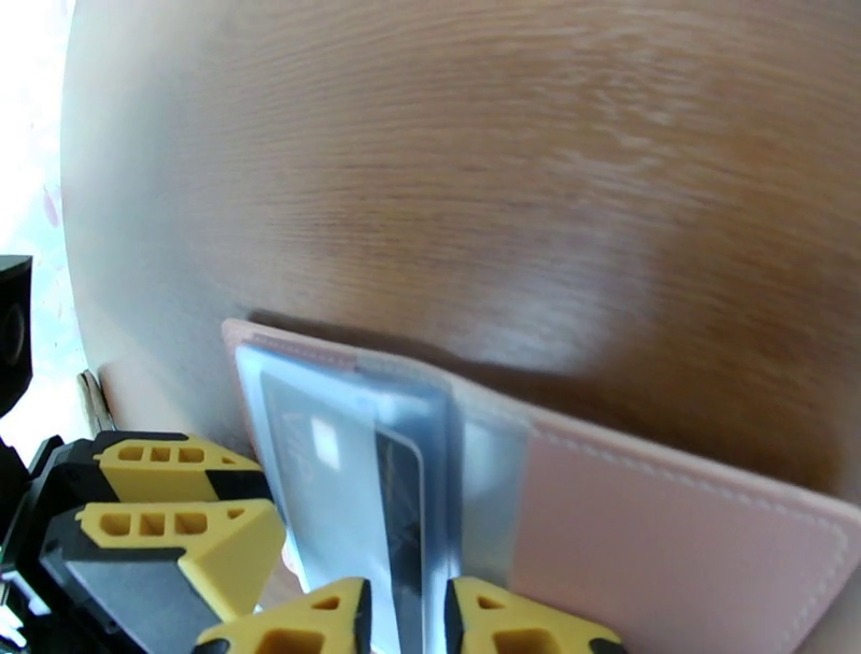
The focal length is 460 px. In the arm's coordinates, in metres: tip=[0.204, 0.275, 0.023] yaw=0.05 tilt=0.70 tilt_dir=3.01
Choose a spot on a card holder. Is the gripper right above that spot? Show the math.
Card holder: pixel (674, 548)
Where the gripper would land: (441, 575)
Offset right in the image ≈ 0.043 m
Offset up in the image ≈ 0.028 m
Image right, in the arm's axes = (cos(yaw), sin(yaw)) = (cos(0.05), sin(0.05)) = (0.999, 0.050)
Image up, in the arm's axes = (-sin(yaw), cos(yaw)) = (-0.050, 0.999)
Move = offset right * image right + offset up * image up = 0.043 * (0.999, 0.050) + 0.028 * (-0.050, 0.999) = (0.042, 0.030) m
Goal = tip + move = (0.204, 0.275) + (0.042, 0.030) = (0.246, 0.305) m
Length of the move = sqrt(0.042^2 + 0.030^2) = 0.052 m
Lined up (within 0.02 m)? 0.052 >= 0.02, so no
